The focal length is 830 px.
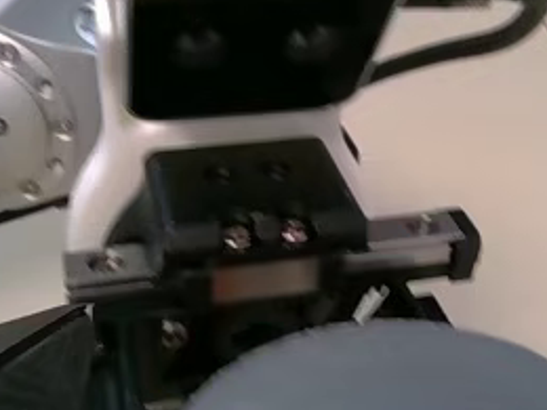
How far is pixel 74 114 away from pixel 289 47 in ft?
0.339

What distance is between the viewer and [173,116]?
0.158 meters

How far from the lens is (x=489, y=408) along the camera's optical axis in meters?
0.080

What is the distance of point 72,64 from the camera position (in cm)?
22.3

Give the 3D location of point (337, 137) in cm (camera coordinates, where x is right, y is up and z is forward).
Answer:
(1.4, 1.4, 17.5)

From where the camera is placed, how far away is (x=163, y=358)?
155 mm

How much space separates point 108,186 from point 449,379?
10.1 centimetres

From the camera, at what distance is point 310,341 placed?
0.088 meters

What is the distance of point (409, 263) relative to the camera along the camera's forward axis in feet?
0.524

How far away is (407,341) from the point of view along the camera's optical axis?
0.289 ft

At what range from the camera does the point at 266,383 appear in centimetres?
8.3

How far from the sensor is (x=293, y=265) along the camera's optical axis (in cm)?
15.0

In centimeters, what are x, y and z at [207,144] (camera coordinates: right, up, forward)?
(-1.3, 1.2, 16.5)

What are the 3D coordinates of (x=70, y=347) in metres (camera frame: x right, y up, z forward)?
(-0.022, -0.016, 0.092)
